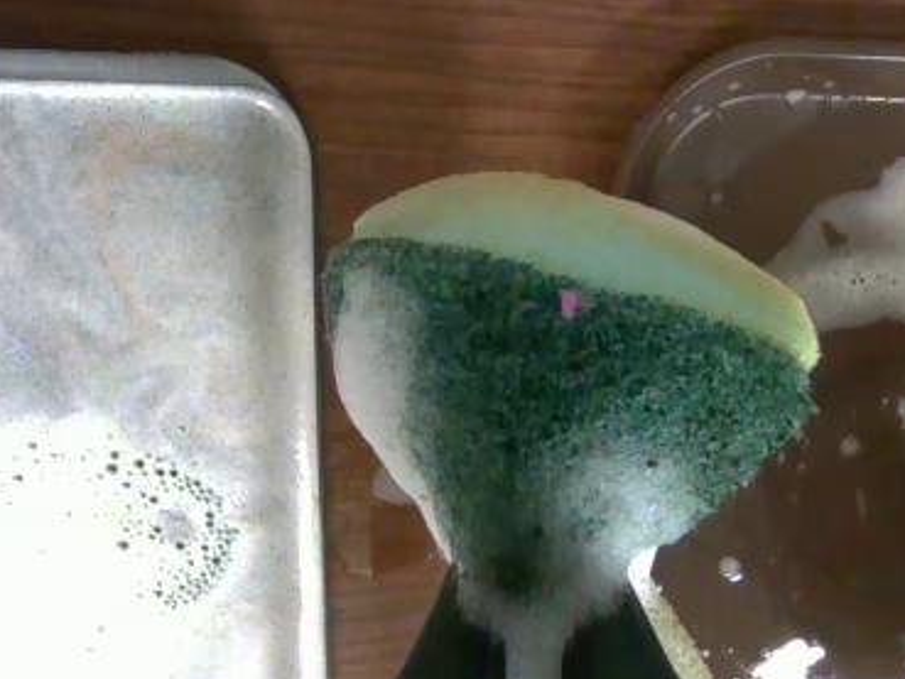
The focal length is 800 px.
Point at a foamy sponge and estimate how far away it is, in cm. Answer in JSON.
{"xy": [577, 354], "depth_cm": 7.4}
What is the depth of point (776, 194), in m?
0.234
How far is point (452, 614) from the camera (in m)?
0.073
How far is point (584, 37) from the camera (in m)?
0.223
